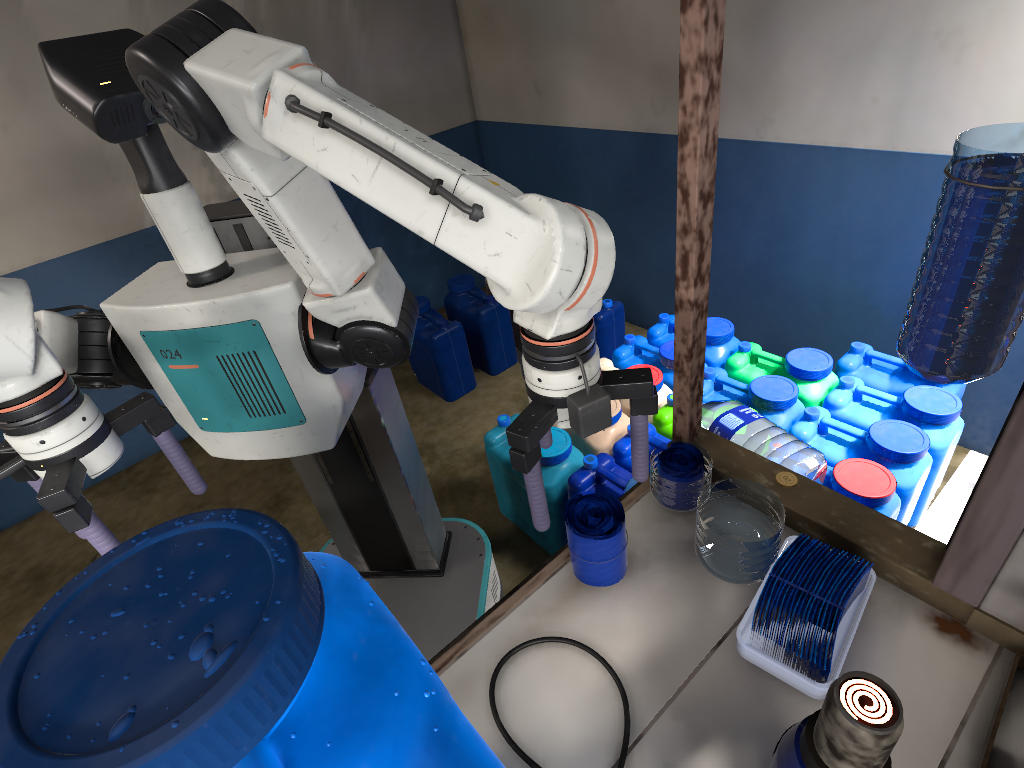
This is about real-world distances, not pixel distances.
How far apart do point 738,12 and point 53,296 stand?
2.56 metres

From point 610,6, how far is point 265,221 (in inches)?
76.04

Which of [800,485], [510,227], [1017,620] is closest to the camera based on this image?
[510,227]

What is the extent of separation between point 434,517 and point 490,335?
117.4 cm

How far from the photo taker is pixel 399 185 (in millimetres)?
428

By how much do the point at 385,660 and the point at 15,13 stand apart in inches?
96.92

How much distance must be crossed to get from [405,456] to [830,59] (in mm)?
1623

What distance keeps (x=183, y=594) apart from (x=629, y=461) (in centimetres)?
140.7

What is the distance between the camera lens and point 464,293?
2506 millimetres

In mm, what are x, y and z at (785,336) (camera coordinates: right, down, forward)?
(1048, -182, 2130)

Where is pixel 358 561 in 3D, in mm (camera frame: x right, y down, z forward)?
(-393, 455, 1424)

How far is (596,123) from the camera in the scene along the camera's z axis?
2.33 metres

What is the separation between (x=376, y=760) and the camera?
9.72 inches

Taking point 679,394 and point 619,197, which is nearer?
point 679,394

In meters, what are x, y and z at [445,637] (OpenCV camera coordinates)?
(-0.154, 0.585, 1.283)

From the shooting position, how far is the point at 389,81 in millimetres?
2558

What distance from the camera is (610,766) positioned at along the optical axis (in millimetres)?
515

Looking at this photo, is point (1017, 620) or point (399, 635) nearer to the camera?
point (399, 635)

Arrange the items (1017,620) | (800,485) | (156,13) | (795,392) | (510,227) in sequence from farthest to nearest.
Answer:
1. (156,13)
2. (795,392)
3. (800,485)
4. (1017,620)
5. (510,227)

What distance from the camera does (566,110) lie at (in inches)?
95.46

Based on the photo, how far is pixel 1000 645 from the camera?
1.797 feet

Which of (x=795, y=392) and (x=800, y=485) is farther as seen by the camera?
(x=795, y=392)

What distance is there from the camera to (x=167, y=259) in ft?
7.37
